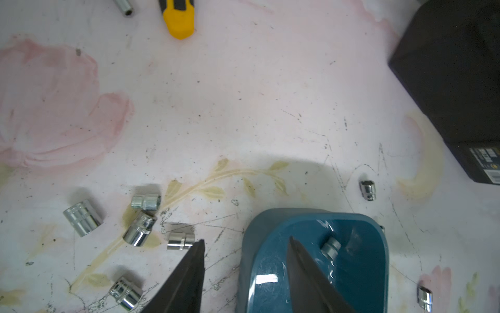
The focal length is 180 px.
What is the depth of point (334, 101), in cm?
26.1
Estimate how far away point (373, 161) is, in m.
0.284
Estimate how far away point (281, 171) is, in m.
0.230
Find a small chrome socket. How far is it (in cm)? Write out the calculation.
Location: (82, 216)
Edge pixels: (74, 205), (92, 230)
Size in pixels = √((92 - 74)² + (230 - 205)²) = 31 px
Physical size ≈ 2.5 cm
Distance = focal length · physical size / size in pixels = 180 · 2.5 / 31 = 14.5 cm
